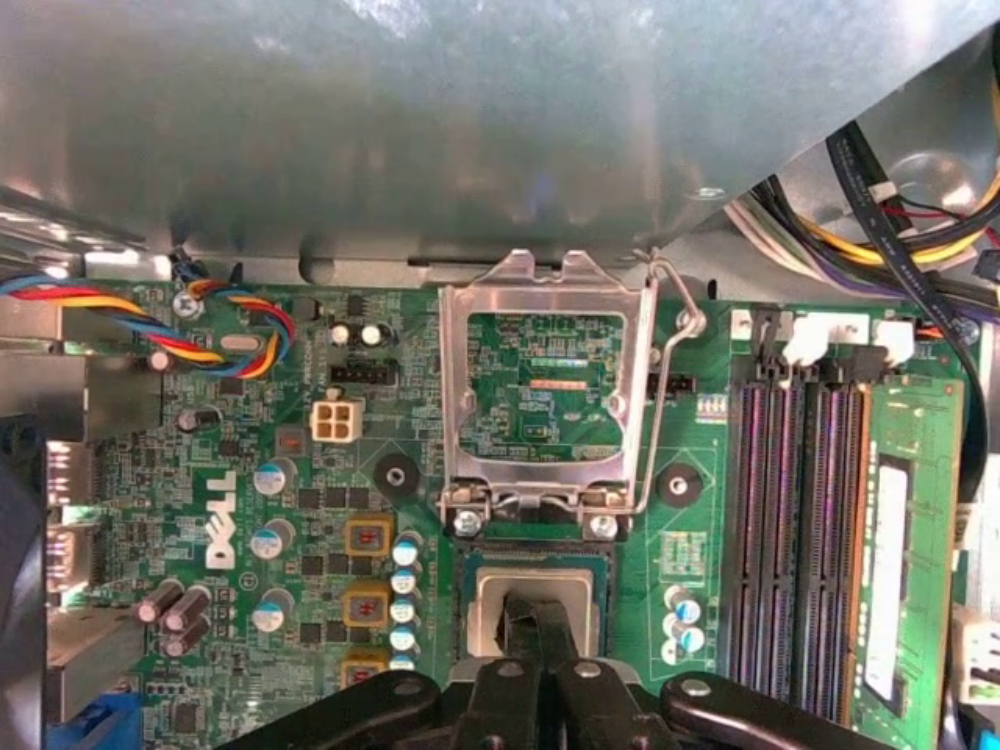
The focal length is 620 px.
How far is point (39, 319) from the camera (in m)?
0.134
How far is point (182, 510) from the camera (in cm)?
16.3
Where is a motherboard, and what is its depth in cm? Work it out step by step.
Pixel: (289, 516)
Edge pixels: (60, 516), (952, 518)
Apparent span = sqrt((952 - 60)^2 + (518 - 516)^2) = 892 px
True span ≈ 21.3 cm
Distance = focal length * true span / apparent span = 620 * 21.3 / 892 = 14.8 cm
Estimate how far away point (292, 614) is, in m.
0.164
